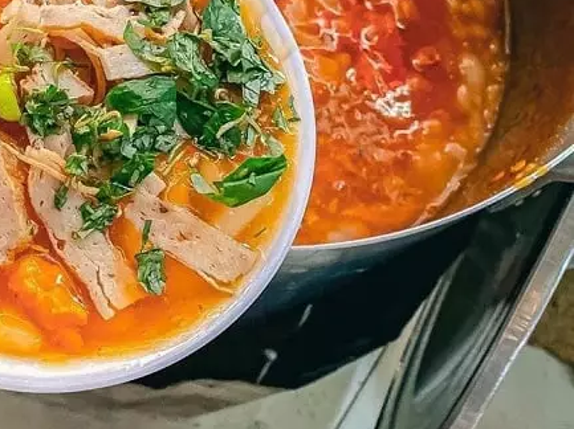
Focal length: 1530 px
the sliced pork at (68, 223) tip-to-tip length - 0.06 meters
